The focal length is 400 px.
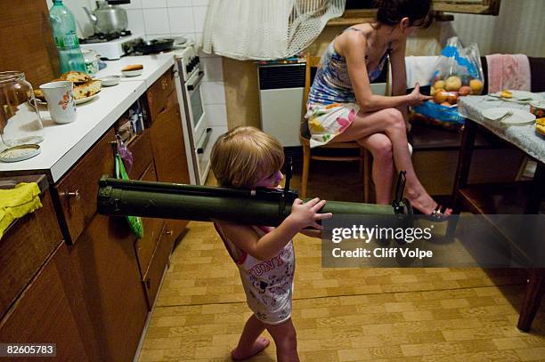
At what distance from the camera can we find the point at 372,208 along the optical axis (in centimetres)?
95

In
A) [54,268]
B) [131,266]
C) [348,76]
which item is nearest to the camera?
[54,268]

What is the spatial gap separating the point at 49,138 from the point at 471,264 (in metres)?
1.78

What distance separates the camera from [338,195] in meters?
2.50

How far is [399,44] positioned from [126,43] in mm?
1373

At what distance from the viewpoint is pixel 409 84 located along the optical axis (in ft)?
7.50

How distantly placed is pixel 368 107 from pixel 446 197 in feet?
2.76

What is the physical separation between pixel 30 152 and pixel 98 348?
54cm

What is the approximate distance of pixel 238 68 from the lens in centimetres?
268

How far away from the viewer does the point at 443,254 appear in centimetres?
192

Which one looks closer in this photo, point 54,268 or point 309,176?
point 54,268

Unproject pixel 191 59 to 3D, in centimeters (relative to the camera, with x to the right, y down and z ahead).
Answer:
(-46, -69, 226)

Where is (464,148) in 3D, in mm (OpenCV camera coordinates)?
(877, -151, 1825)

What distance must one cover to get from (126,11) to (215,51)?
60 cm

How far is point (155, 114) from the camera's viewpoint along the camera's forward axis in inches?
65.0

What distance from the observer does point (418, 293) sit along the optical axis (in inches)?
66.8

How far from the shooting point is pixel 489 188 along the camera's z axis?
6.35 ft

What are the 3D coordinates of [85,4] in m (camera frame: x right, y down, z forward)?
(-1.05, -0.99, 2.24)

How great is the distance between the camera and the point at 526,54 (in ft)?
8.04

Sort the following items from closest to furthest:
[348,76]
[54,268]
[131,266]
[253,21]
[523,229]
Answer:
[54,268] < [131,266] < [523,229] < [348,76] < [253,21]

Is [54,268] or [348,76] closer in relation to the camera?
[54,268]

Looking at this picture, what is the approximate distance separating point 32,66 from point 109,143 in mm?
535
